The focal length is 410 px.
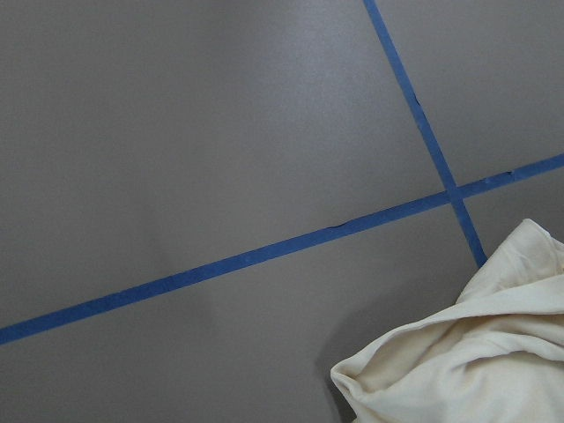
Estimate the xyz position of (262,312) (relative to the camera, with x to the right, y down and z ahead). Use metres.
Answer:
(-0.014, 0.068, 0.281)

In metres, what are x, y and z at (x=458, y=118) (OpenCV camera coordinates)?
(0.143, -0.077, 0.333)

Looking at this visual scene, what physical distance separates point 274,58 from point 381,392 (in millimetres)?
258

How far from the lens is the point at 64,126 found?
0.969ft

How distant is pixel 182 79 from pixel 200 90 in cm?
1.6

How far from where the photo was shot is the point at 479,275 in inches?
11.56

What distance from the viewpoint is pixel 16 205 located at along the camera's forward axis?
0.917 ft

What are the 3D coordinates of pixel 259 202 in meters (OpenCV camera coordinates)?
(-0.017, -0.009, 0.298)

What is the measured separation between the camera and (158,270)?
0.28 meters

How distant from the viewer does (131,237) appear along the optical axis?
0.28 m

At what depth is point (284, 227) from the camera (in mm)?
296

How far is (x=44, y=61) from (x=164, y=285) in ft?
0.63

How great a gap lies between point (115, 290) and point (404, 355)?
0.658ft

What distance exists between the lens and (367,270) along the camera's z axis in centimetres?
29.6

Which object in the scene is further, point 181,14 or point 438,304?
point 181,14

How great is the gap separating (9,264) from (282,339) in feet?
0.62

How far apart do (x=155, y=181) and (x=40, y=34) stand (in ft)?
0.48

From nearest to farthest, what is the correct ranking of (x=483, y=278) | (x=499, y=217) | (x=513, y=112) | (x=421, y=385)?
(x=421, y=385) < (x=483, y=278) < (x=499, y=217) < (x=513, y=112)

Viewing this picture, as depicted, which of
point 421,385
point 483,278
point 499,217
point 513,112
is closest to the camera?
point 421,385

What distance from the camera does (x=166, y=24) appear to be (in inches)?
12.69

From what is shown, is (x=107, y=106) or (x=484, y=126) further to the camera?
(x=484, y=126)

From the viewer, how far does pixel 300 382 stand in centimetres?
27.4
